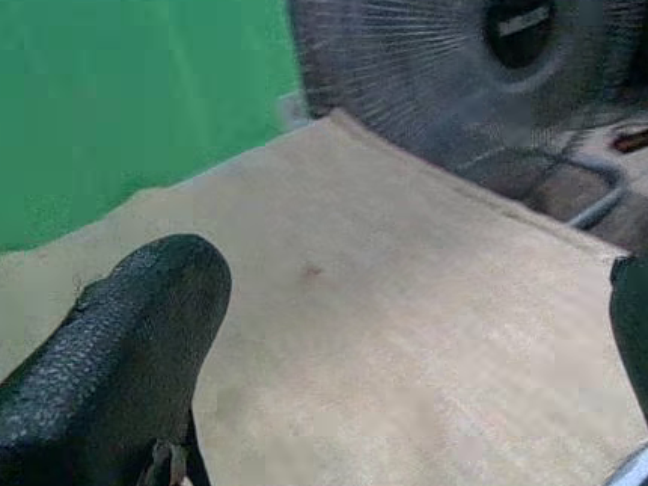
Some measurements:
> What is the direct line distance between the spot at pixel column 74, row 326 and the spot at pixel column 407, row 47? (in mm)
495
> Determine whether the spot at pixel column 427, row 311 or the spot at pixel column 407, row 47 is closer to the camera.
spot at pixel column 427, row 311
> Do you think the spot at pixel column 592, row 209 or the spot at pixel column 599, row 27 is closer to the camera?
spot at pixel column 599, row 27
> How much distance separates the camera from the spot at pixel column 305, row 156? (in mm)
433
> what is distance of the spot at pixel column 74, row 326 to the camera
(in mm)
71
> how far away is the spot at pixel column 20, row 373 from the camera in this shot
(in mm)
67
> Report the point-to-point distance between the spot at pixel column 599, row 27 and the spot at pixel column 305, row 156. (in mm)
368
